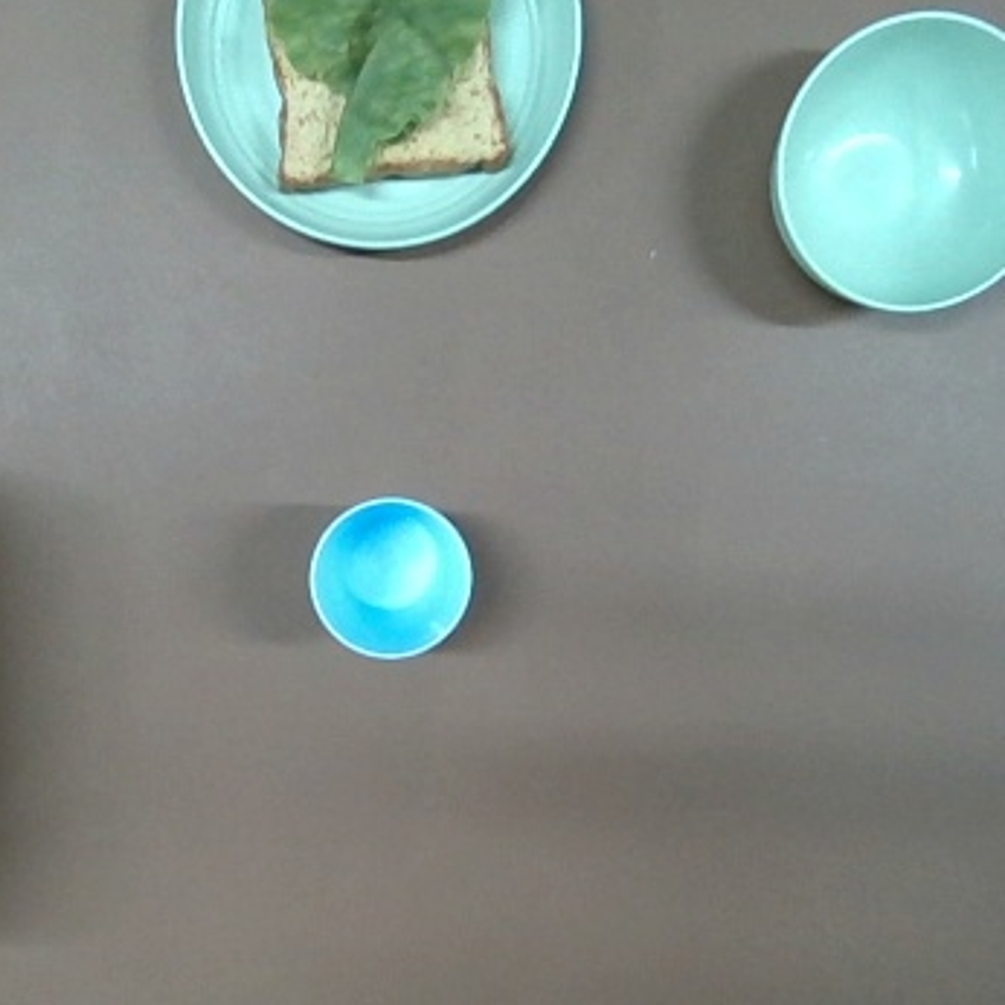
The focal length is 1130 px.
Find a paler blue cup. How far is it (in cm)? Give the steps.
Location: (390, 573)
Endpoints: (318, 614), (463, 542)
Size in the image = √((463 - 318)² + (614 - 542)²) = 162 px
Actual size ≈ 8.4 cm
Distance from the camera = focal length × actual size / size in the image = 1130 × 8.4 / 162 = 58.6 cm
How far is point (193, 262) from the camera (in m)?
0.591
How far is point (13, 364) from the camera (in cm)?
60.1
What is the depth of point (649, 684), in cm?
63.2
